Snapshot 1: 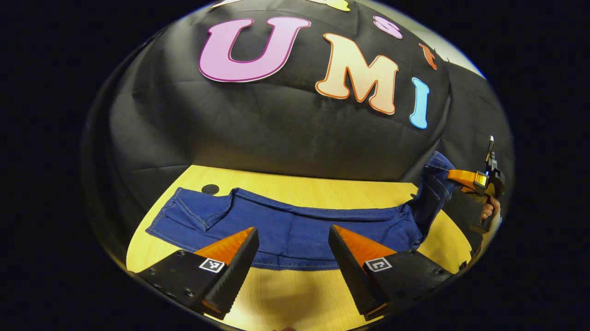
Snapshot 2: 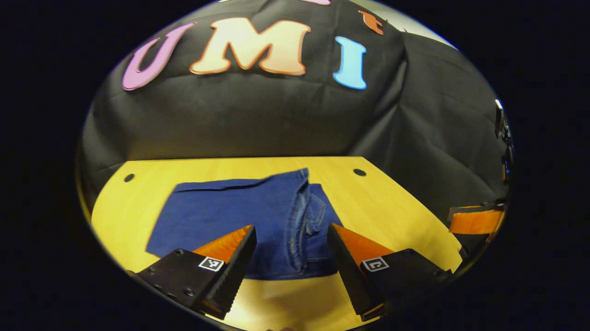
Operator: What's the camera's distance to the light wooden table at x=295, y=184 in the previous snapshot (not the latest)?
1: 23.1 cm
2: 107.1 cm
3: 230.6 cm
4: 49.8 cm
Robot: 4
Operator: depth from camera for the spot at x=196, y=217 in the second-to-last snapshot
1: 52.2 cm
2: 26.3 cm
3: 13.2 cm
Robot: 2
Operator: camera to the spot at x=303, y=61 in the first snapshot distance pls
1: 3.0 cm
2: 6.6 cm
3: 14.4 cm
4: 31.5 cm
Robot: 4
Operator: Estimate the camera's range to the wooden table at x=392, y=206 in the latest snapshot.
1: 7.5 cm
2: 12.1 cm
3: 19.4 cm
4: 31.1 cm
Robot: 4
